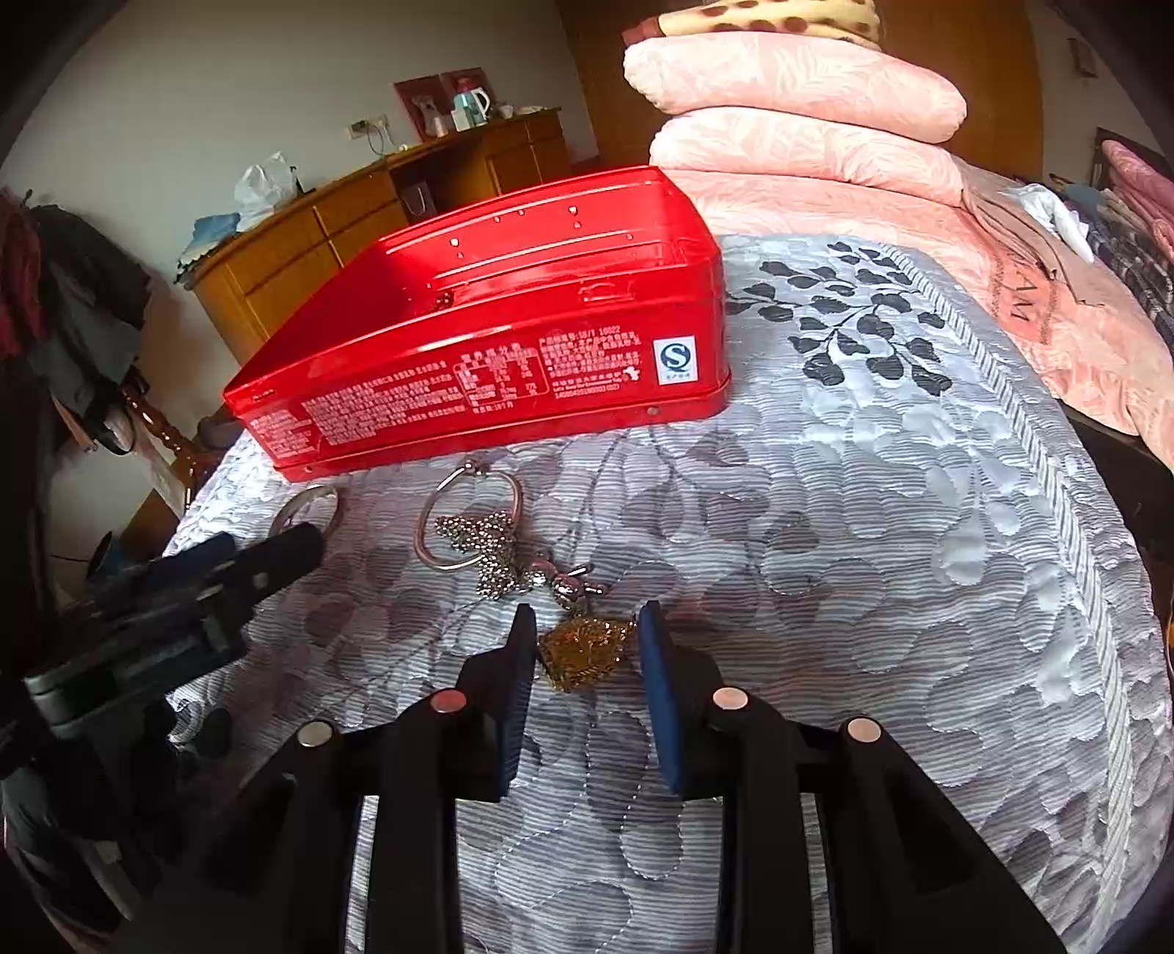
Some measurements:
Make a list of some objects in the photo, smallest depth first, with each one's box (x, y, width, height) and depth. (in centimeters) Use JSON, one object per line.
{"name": "red metal tin box", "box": [225, 167, 505, 314], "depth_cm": 14.2}
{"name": "silver bangle bracelet", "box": [413, 459, 109, 113], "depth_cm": 18.3}
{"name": "wooden desk", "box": [193, 109, 377, 254], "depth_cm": 102.0}

